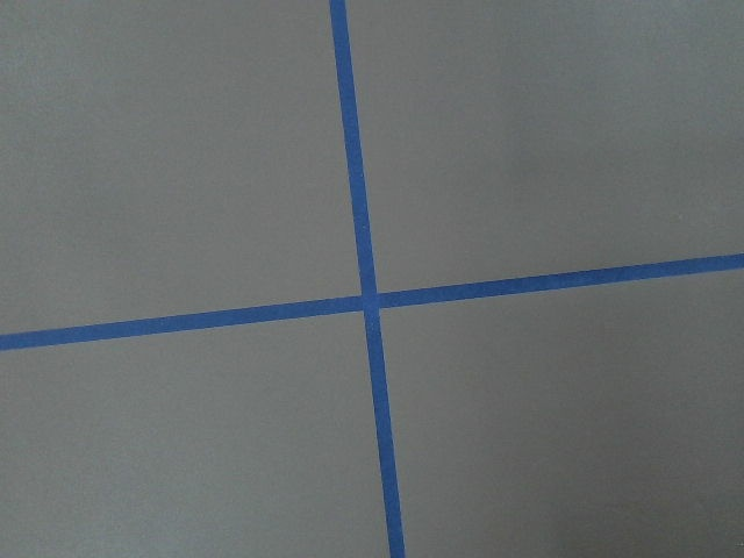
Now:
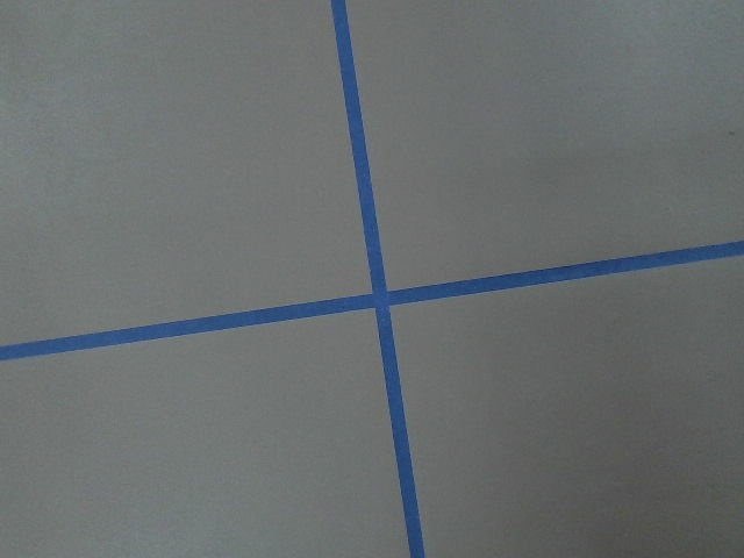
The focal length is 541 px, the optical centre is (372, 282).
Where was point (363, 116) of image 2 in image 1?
[357, 103]
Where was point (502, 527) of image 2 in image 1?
[486, 537]
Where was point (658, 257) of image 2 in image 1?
[662, 267]
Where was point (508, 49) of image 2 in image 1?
[517, 35]
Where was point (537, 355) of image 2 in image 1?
[531, 364]
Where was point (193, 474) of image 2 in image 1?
[168, 478]
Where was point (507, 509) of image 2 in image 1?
[492, 520]
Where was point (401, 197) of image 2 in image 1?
[395, 193]
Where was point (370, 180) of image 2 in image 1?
[362, 174]
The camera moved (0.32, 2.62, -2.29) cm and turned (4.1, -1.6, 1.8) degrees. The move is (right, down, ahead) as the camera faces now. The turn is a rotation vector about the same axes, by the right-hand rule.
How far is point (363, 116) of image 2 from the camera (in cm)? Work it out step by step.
Same point in image 1: (357, 103)
Lens distortion: small
Corrected for the turn = (357, 103) rotated by (-4.1, 1.6, -1.8) degrees = (367, 145)
Parallax in y = 145 - 116 = 29 px
Pixels from centre = 145 - 282 = -137 px
Depth = (focal length · move down - pixels from centre · move ahead) / parallax = (541 · 2.62 - (-137) · (-2.29)) / 29 = (1417.42 - 313.73) / 29 = 1103.69 / 29 = 38.1 cm
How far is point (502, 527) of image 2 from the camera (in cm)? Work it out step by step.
Same point in image 1: (486, 537)
Lens distortion: small
Corrected for the turn = (486, 537) rotated by (-4.1, 1.6, -1.8) degrees = (515, 584)
Parallax in y = 584 - 527 = 57 px
Pixels from centre = 584 - 282 = 302 px
Depth = (focal length · move down - pixels from centre · move ahead) / parallax = (541 · 2.62 - 302 · (-2.29)) / 57 = (1417.42 - (-691.58)) / 57 = 2109 / 57 = 37.0 cm
